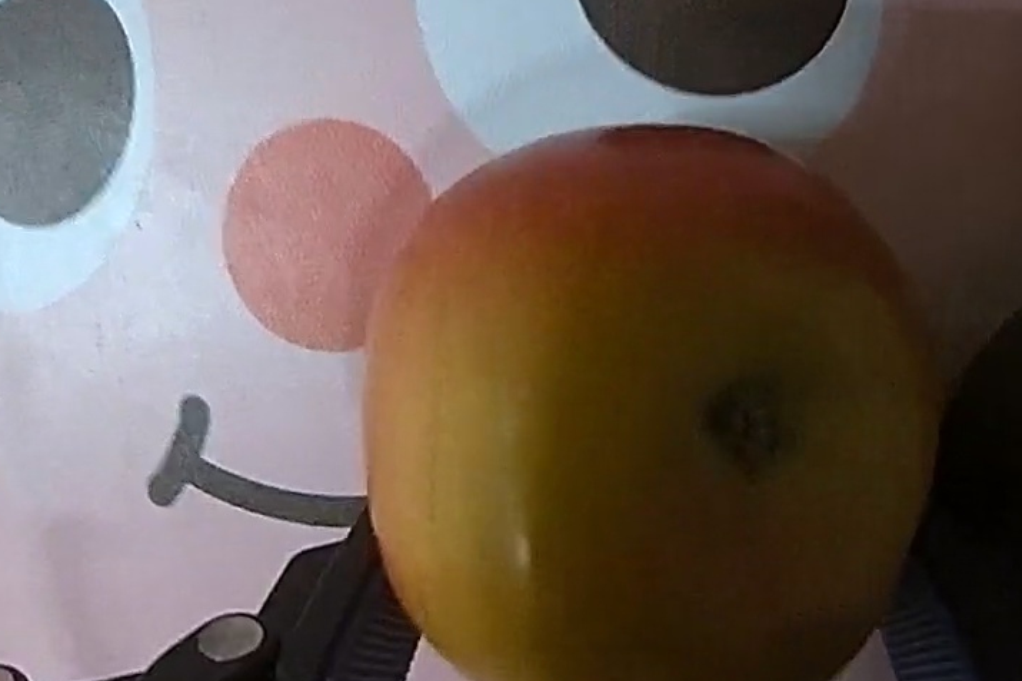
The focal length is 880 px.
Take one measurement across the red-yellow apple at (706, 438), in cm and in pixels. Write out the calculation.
True size ~ 5.3 cm
Edges: (365, 412), (932, 456)
Size in the image = sqrt((932 - 365)**2 + (456 - 412)**2) = 569 px
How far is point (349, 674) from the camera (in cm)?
7.6
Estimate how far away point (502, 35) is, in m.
0.12
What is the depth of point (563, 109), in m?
0.12
